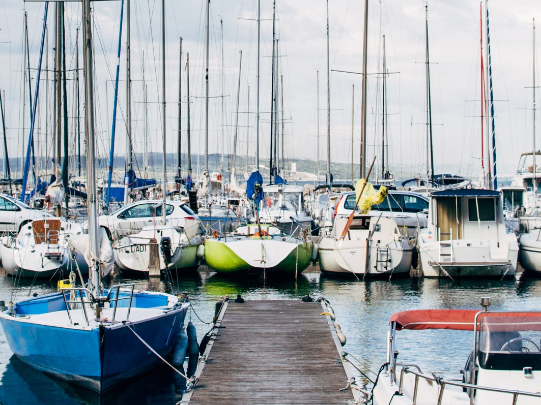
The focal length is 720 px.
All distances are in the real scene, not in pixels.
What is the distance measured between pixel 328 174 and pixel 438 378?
41056 mm

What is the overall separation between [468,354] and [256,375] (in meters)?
4.91

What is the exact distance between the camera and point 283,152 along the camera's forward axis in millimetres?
50560

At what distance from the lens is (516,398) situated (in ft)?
24.5

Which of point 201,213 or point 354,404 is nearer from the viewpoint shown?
point 354,404

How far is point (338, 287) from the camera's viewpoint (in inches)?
863

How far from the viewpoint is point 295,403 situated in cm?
973

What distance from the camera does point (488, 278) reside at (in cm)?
2284

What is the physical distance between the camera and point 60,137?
1020 inches

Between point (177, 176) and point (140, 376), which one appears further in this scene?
point (177, 176)

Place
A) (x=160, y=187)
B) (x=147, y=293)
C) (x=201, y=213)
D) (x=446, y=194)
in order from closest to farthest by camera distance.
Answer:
(x=147, y=293) < (x=446, y=194) < (x=201, y=213) < (x=160, y=187)

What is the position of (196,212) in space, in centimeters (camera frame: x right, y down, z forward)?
(-342, 45, 3307)

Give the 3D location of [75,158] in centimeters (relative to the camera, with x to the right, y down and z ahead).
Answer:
(-1136, -257, 4176)

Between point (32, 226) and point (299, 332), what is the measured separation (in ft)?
42.8

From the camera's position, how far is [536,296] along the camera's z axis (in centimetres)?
2027

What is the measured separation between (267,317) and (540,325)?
24.4 ft

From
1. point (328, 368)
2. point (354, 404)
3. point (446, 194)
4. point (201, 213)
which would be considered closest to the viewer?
point (354, 404)

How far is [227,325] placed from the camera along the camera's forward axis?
558 inches

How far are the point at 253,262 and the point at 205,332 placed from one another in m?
6.66

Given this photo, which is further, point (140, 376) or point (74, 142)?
point (74, 142)

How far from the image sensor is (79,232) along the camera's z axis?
23.6 m

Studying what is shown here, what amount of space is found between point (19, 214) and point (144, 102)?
15.8 m

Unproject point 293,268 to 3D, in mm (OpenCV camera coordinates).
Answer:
(742, 2081, 22748)
